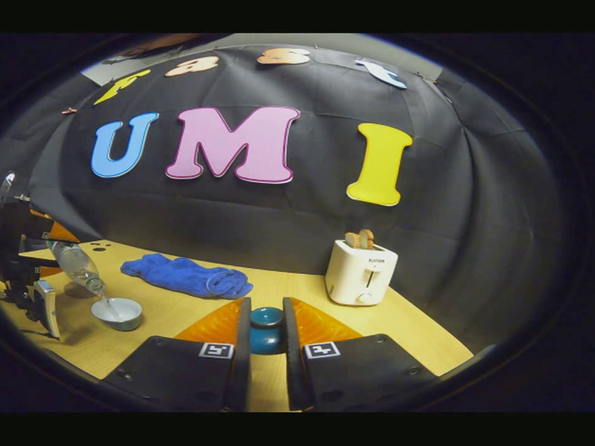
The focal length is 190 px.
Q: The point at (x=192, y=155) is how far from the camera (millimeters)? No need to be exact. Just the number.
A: 435
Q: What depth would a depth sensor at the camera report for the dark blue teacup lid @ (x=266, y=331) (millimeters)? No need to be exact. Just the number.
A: 99
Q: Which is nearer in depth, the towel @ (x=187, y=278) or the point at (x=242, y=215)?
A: towel @ (x=187, y=278)
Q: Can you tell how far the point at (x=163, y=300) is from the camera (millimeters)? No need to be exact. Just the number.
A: 261
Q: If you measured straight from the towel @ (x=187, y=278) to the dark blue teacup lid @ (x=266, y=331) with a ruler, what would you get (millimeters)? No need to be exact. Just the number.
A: 348
